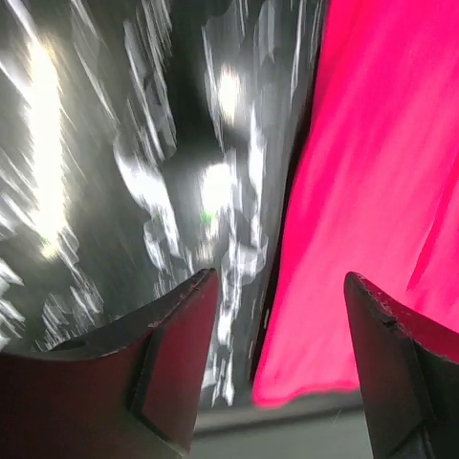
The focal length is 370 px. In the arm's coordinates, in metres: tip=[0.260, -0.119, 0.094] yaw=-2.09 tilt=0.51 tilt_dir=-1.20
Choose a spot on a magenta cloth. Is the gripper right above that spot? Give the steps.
Magenta cloth: at (450, 102)
Going straight down, the gripper lands at: (234, 203)
Error right in the picture ≈ 0.136 m
Error up in the picture ≈ 0.054 m
Picture right, in the arm's axes = (cos(yaw), sin(yaw)) = (cos(-2.09), sin(-2.09)) = (-0.496, -0.868)
Picture up, in the arm's axes = (-sin(yaw), cos(yaw)) = (0.868, -0.496)
Move = error right * picture right + error up * picture up = 0.136 * (-0.496, -0.868) + 0.054 * (0.868, -0.496) = (-0.021, -0.145) m
New position = tip + move = (0.260, -0.119) + (-0.021, -0.145) = (0.239, -0.264) m
Distance to move = sqrt((-0.021)^2 + (-0.145)^2) = 0.147 m
Lined up (within 0.02 m)? 0.147 >= 0.02, so no
